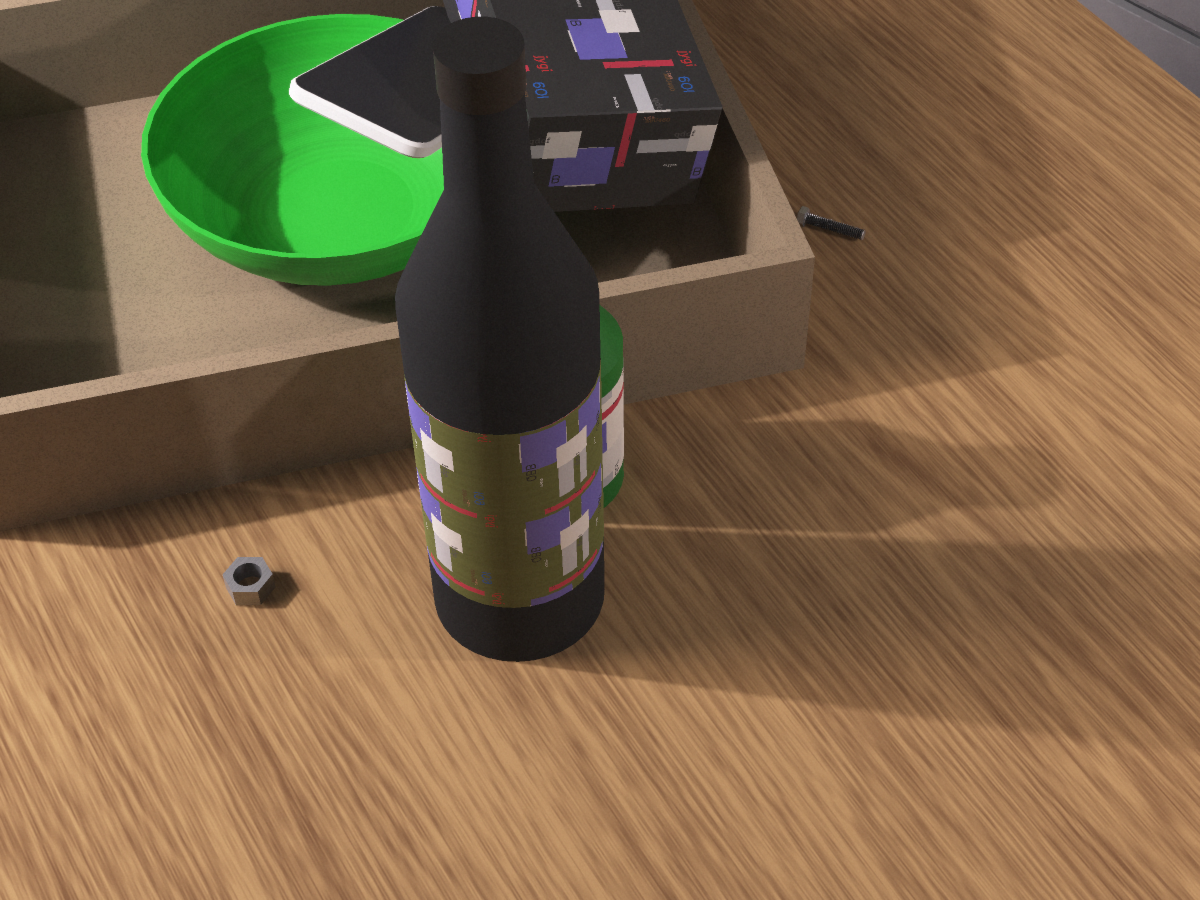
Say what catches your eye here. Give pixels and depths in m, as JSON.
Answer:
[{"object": "nut", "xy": [245, 571], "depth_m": 0.863}, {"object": "bowl", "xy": [284, 162], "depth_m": 1.035}]

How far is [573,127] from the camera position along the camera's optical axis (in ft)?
2.938

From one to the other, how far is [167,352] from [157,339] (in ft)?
0.036

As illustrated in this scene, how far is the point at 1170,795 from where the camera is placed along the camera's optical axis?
31.07 inches

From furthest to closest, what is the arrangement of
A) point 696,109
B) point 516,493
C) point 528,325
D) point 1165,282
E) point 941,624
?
point 1165,282 → point 696,109 → point 941,624 → point 516,493 → point 528,325

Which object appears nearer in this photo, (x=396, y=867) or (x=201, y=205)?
(x=396, y=867)

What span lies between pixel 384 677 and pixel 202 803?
3.67 inches

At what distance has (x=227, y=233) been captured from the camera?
99.0 centimetres

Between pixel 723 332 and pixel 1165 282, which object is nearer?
pixel 723 332

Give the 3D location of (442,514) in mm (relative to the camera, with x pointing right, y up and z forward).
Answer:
(-63, -26, 774)

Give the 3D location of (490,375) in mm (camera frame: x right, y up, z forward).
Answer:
(-39, 27, 696)

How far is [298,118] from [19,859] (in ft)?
1.447

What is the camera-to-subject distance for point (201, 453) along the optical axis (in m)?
0.882

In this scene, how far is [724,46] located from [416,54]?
0.219m

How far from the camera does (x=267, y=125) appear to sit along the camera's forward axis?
1.038 m

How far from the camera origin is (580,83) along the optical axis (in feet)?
2.964

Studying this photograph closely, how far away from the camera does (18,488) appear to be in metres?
0.868

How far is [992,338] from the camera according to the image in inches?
37.66
